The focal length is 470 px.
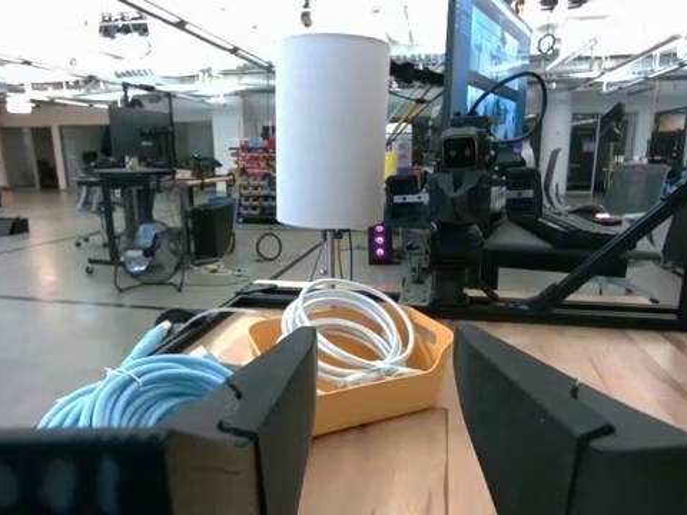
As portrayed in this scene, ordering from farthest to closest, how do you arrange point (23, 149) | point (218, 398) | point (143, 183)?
point (23, 149)
point (143, 183)
point (218, 398)

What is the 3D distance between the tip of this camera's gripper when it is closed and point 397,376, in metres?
0.330

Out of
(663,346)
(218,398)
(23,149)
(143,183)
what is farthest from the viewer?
(23,149)

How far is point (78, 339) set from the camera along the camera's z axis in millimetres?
2367

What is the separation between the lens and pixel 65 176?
5267 mm

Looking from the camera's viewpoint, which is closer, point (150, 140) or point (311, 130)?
point (311, 130)

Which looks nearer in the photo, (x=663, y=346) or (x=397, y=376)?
(x=397, y=376)

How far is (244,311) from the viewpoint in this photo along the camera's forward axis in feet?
2.229

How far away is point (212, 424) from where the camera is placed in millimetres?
62

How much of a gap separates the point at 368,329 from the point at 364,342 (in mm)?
15

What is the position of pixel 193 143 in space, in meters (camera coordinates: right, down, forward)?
(-1.618, -1.230, 5.018)

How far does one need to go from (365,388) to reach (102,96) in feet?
18.406

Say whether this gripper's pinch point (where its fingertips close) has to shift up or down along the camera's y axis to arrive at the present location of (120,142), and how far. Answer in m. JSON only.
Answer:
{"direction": "up", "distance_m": 0.911}

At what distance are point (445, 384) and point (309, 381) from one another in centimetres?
42.0

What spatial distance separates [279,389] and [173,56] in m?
5.331

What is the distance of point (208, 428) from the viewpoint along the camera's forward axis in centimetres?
6.0

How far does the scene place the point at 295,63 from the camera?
535 mm

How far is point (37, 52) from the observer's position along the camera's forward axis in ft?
14.592

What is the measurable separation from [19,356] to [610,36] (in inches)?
191.80

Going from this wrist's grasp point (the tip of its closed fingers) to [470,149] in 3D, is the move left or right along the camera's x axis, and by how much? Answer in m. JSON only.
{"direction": "right", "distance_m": 0.138}

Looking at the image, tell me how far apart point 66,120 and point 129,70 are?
107.2 cm

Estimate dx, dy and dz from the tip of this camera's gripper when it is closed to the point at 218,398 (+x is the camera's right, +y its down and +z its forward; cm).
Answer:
(-2.9, 0.1, -4.0)

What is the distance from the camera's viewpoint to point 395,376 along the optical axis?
1.392 ft

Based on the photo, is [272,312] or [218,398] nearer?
[218,398]

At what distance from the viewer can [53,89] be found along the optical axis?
16.268 feet

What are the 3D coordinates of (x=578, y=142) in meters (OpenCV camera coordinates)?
(2.148, -1.050, 4.213)

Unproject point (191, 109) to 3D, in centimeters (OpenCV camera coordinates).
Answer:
(-161.5, -156.9, 491.1)
